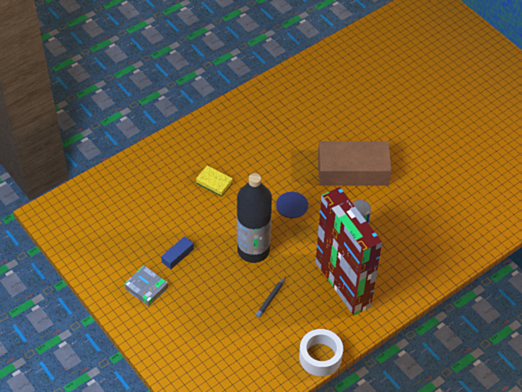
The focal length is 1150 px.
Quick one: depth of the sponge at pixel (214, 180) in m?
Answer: Roughly 3.19 m
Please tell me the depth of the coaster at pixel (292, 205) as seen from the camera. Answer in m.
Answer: Roughly 3.17 m
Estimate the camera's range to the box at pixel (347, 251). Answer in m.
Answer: Roughly 2.82 m
